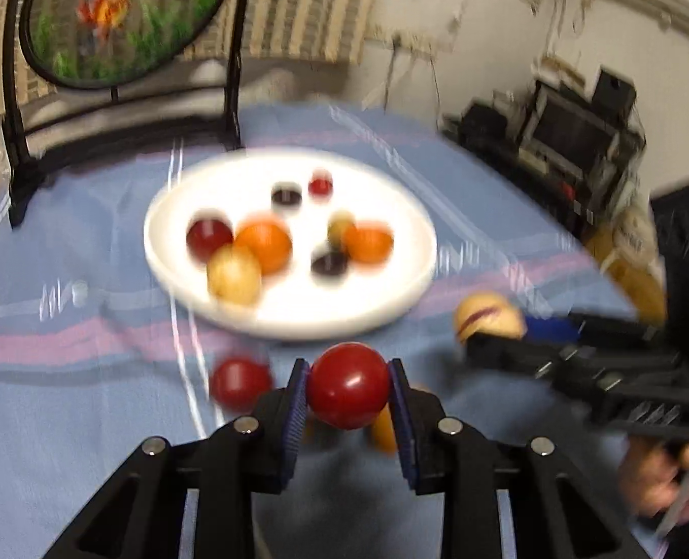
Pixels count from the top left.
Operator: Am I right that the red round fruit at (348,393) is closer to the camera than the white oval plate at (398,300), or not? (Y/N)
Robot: Y.
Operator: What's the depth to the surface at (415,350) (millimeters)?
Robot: Approximately 213 millimeters.
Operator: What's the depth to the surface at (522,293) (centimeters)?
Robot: Approximately 27.9 centimeters.
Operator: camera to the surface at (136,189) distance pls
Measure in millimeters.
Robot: Approximately 299 millimeters.
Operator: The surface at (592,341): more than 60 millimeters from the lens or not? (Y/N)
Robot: Y.
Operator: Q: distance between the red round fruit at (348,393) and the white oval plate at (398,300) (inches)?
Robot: Approximately 4.2 inches.
